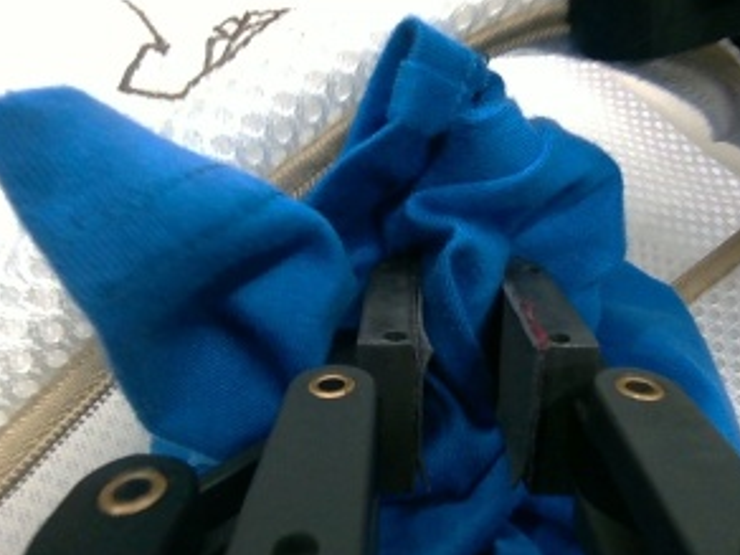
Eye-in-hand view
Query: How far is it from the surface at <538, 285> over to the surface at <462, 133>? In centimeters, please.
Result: 2.9 centimeters
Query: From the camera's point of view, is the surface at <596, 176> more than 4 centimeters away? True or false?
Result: True
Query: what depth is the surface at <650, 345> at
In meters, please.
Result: 0.102 meters
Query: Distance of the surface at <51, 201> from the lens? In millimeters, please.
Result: 78 millimeters
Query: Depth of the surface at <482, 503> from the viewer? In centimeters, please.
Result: 9.1 centimeters
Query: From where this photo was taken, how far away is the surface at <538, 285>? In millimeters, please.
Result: 91 millimeters
